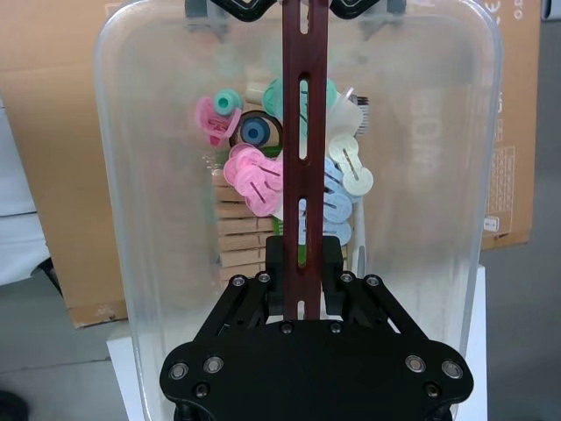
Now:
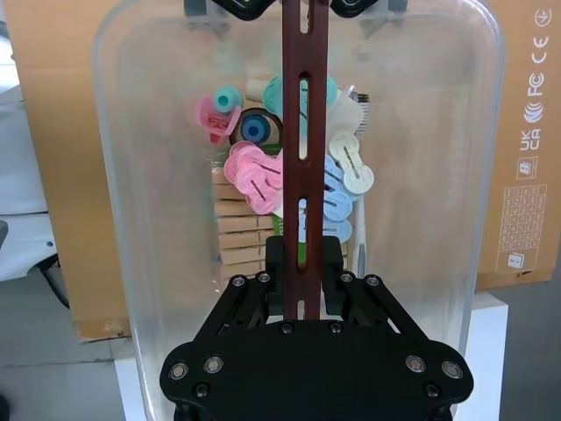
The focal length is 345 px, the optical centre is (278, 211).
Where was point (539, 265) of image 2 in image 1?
[515, 227]
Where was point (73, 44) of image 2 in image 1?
[43, 45]
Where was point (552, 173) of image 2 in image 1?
[518, 135]
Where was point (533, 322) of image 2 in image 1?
[535, 294]
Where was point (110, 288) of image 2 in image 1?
[99, 275]
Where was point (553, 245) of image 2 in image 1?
[527, 206]
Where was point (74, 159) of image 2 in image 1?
[55, 153]
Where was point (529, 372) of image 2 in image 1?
[535, 345]
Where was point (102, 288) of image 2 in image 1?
[91, 274]
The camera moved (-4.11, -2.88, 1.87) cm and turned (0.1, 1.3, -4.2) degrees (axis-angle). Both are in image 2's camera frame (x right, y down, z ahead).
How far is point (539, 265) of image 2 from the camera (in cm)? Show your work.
Match in image 1: (515, 227)
Lens distortion: small
Corrected for the turn = (515, 227) rotated by (-0.1, -1.3, 4.2) degrees = (502, 244)
Shift in x = 502 − 539 = -37 px
Pixels from centre = 502 − 278 = 224 px
Depth = (focal length × move right − pixels from centre × move ahead) ÷ shift = (345 × (-4.11) − 224 × 1.87) ÷ (-37) = (-1417.95 − 418.88) ÷ (-37) = -1836.83 ÷ (-37) = 49.6 cm
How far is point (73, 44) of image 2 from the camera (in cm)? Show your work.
Match in image 1: (43, 45)
Lens distortion: small
Corrected for the turn = (43, 45) rotated by (-0.1, -1.3, 4.2) degrees = (45, 26)
Shift in x = 45 − 73 = -28 px
Pixels from centre = 45 − 278 = -233 px
Depth = (focal length × move right − pixels from centre × move ahead) ÷ shift = (345 × (-4.11) − (-233) × 1.87) ÷ (-28) = (-1417.95 − (-435.71)) ÷ (-28) = -982.24 ÷ (-28) = 35.1 cm
